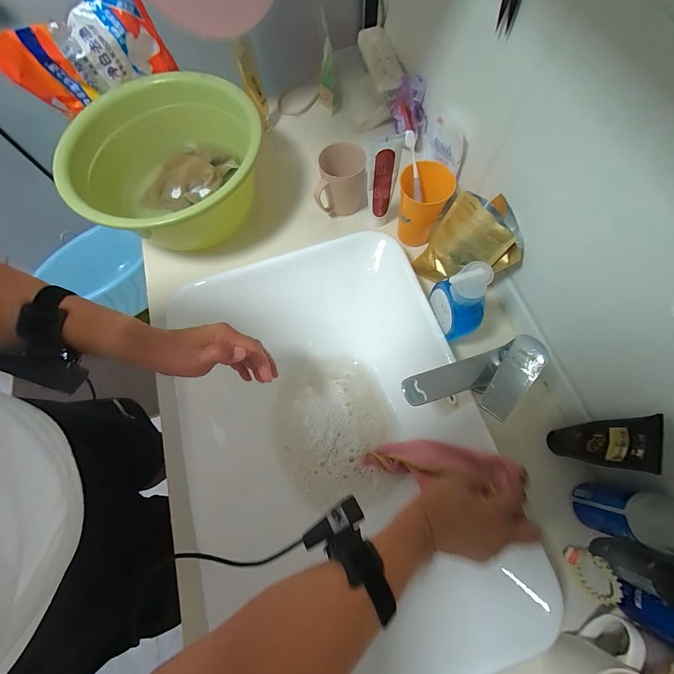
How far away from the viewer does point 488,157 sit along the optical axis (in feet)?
1.67

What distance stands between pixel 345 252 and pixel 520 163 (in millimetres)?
318

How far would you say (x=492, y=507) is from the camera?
333 millimetres

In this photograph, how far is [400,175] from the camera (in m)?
0.51

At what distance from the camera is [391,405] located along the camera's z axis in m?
0.52

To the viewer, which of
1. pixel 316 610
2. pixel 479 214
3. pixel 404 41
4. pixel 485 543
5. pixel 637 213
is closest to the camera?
pixel 316 610

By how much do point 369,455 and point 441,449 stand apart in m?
0.12

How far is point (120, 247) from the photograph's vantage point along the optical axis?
916 mm

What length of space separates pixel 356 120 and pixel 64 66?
1.762ft

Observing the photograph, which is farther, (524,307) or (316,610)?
(524,307)

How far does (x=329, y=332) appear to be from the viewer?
559 mm

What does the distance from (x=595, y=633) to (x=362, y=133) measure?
0.91 m

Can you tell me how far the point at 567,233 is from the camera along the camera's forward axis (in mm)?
551

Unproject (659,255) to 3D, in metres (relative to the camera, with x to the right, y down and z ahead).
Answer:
(0.517, -0.130, 0.493)

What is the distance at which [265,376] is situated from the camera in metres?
0.40

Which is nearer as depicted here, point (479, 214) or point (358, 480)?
point (479, 214)

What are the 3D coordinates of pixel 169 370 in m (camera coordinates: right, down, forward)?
(-0.187, 0.037, 0.343)

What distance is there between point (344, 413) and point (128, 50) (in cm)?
74.9

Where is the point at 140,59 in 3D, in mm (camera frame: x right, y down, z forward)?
(-363, -513, 569)

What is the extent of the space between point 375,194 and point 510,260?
0.24m

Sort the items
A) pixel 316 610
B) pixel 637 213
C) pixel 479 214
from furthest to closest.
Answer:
pixel 637 213 → pixel 479 214 → pixel 316 610

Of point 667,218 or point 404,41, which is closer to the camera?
point 667,218

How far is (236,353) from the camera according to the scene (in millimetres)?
351
